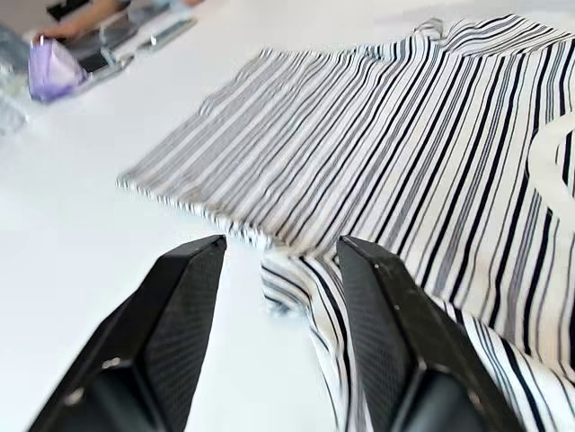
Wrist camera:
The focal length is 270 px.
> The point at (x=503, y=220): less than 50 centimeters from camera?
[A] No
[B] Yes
B
